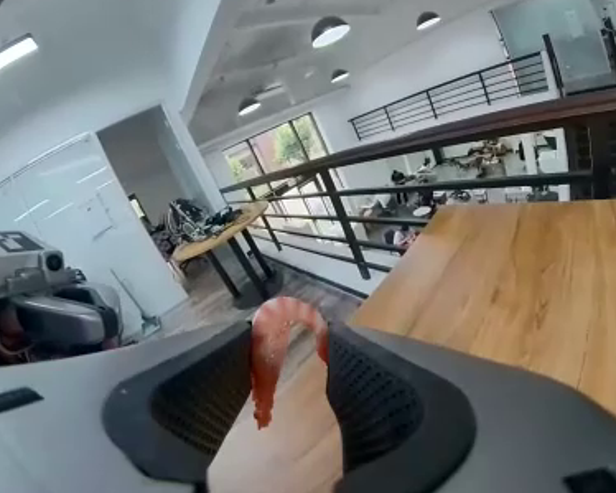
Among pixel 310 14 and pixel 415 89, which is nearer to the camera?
pixel 310 14

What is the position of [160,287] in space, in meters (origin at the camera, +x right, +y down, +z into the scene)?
(-1.709, 0.526, 2.656)

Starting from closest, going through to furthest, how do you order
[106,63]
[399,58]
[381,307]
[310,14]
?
[381,307] → [106,63] → [310,14] → [399,58]

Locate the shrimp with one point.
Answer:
[266, 360]

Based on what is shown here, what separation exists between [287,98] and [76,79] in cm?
446.4

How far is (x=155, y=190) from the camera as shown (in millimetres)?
4515

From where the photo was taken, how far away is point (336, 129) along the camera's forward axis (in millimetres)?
6846

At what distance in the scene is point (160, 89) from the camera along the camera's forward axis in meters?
2.18

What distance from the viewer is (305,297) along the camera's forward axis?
6.231 ft

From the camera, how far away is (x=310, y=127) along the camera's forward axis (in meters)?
6.80

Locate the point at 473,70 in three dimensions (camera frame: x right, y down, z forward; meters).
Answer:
(3.645, -3.594, 3.987)

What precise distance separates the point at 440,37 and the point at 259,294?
246.74 inches

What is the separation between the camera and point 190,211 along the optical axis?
1.96m

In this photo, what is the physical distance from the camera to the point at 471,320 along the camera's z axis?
0.41m

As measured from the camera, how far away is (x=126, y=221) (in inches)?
90.94

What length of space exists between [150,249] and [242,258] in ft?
4.53

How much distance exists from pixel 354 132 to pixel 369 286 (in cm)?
685.2

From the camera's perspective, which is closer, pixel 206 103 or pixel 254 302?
pixel 254 302
